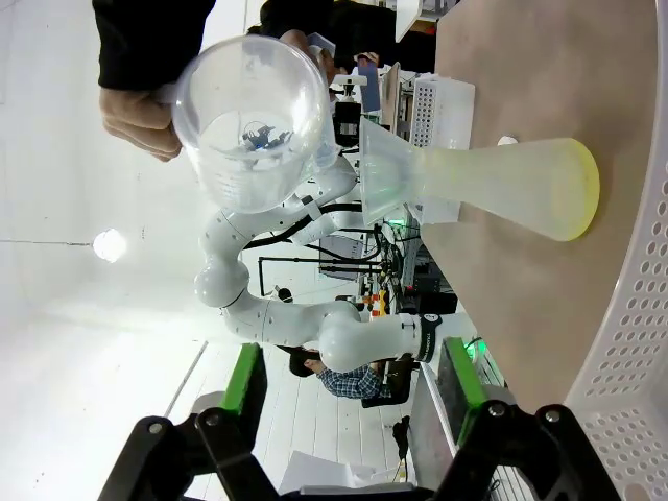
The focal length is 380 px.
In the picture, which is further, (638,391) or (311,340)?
(311,340)

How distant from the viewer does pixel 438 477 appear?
2.931 feet

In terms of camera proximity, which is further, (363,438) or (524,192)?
(363,438)

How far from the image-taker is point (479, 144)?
60.6cm

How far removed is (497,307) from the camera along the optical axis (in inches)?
20.49

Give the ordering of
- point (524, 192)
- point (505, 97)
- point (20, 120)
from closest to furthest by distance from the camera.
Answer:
point (524, 192) < point (505, 97) < point (20, 120)

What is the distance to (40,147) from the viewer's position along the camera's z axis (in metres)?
3.733

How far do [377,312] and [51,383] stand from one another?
3.516m

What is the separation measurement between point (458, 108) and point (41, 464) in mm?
3772

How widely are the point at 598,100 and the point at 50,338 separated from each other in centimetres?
514.4

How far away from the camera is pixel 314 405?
3196 millimetres

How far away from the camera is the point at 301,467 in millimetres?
1291

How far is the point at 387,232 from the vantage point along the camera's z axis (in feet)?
6.559

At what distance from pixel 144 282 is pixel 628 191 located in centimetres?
545.2

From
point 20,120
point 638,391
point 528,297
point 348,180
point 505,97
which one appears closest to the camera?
point 638,391

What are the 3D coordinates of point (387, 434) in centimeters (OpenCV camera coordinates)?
(43.6, 149.0, 291.0)

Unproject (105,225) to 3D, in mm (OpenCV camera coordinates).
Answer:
(-3081, -404, 4448)

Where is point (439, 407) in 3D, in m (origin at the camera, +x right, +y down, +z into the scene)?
(0.293, 0.425, 0.981)

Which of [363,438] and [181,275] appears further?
[181,275]

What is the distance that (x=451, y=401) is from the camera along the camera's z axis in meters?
0.116

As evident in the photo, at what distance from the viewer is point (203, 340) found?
12.782 ft

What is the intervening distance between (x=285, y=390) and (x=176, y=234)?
2.655 m

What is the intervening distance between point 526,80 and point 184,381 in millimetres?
3587
